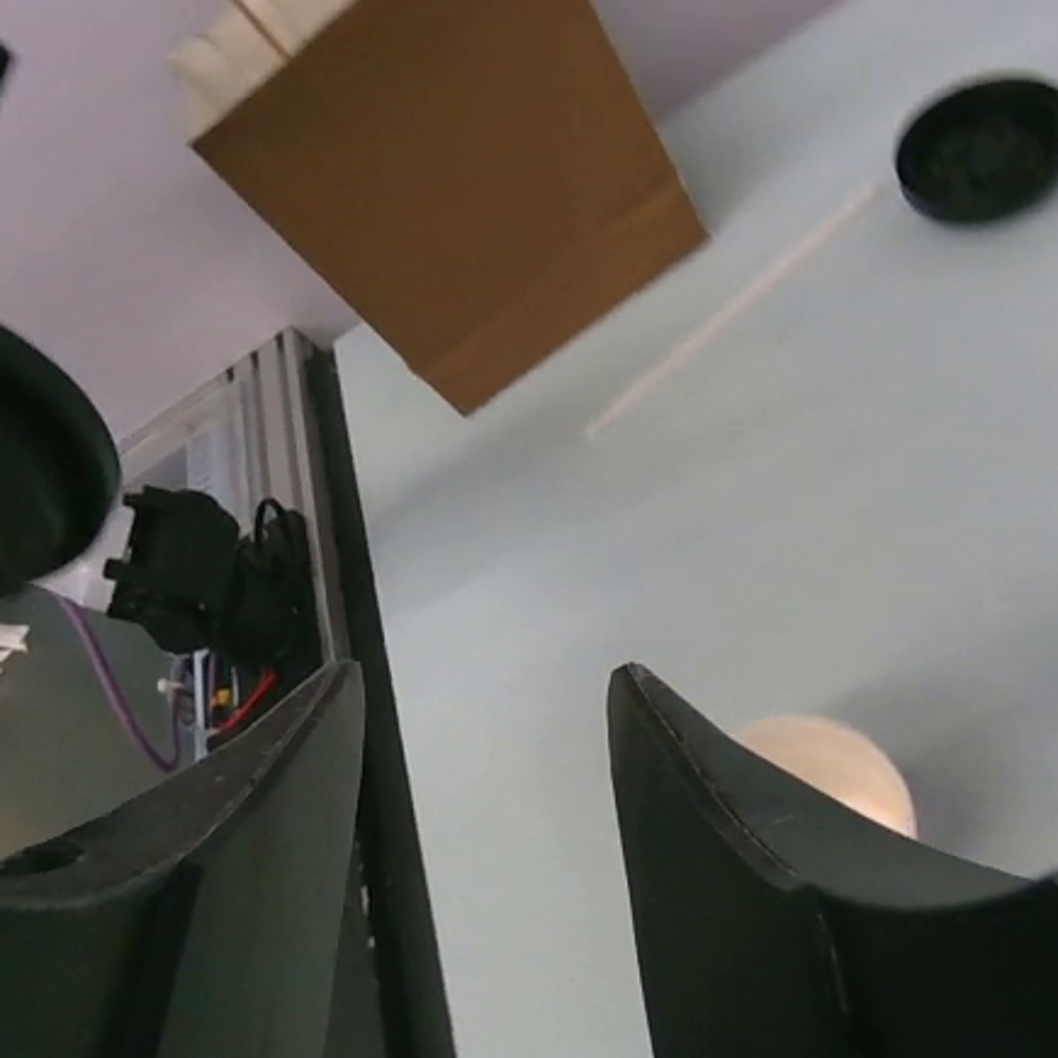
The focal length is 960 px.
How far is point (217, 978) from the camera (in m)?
0.07
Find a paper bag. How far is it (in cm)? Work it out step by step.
Position in the image: (458, 152)
Opposite edges: (331, 283), (613, 52)
Size in pixels = √((613 − 331)² + (283 − 52)²) = 365 px
Actual size ≈ 20.7 cm
Depth = focal length × actual size / size in pixels = 960 × 20.7 / 365 = 54.4 cm
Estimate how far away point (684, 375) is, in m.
0.60
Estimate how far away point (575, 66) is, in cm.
52.4
